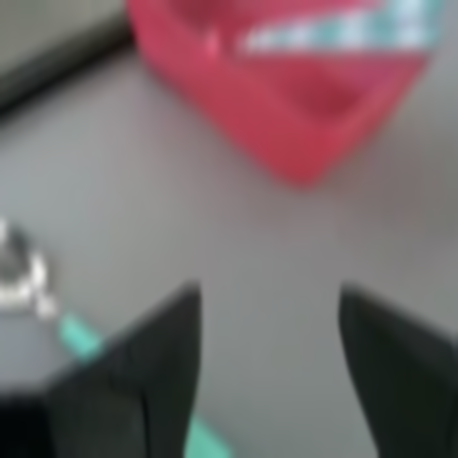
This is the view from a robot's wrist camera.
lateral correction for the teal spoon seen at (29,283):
left
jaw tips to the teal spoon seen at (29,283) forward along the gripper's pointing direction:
3.7 inches
